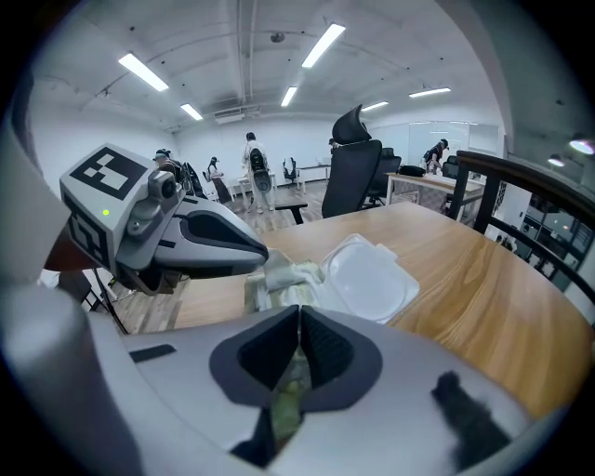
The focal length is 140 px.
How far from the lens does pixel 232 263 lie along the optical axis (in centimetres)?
11.9

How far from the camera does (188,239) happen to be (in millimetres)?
104

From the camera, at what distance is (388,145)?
4.093 meters

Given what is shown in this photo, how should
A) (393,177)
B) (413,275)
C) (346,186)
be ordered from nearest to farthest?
1. (413,275)
2. (346,186)
3. (393,177)

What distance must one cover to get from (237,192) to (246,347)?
530.6 cm

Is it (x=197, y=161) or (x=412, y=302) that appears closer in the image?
(x=412, y=302)

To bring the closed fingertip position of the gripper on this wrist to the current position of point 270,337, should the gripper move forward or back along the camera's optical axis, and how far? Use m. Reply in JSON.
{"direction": "back", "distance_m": 0.040}

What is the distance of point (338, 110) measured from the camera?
4046 millimetres

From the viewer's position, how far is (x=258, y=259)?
13.6cm

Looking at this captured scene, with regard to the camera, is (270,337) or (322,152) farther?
(322,152)

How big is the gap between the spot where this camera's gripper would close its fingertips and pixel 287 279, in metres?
0.048

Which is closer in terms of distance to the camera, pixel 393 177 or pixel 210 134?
pixel 393 177

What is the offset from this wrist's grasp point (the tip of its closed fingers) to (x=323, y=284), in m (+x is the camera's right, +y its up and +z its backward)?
(0.031, 0.005, -0.035)

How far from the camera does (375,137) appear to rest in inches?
172.08

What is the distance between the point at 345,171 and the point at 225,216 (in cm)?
73.5

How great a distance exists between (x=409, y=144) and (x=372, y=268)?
5.798m

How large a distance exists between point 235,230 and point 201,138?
6.240 m

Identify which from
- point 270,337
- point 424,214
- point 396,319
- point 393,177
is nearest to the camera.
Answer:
point 270,337

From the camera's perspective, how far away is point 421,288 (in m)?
0.178

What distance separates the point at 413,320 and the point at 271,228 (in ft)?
7.930

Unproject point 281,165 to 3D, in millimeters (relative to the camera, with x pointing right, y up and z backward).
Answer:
(-741, 2748, -4955)

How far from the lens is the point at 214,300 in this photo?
0.664ft

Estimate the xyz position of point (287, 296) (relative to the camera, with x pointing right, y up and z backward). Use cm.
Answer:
(-1.2, -5.5, -12.7)

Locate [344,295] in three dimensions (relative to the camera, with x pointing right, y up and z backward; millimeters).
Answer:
(41, -54, -124)

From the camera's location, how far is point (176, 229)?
102 millimetres

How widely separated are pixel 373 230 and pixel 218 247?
1.182 ft

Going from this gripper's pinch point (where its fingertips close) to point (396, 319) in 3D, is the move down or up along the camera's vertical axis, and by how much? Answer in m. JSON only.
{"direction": "down", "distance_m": 0.054}
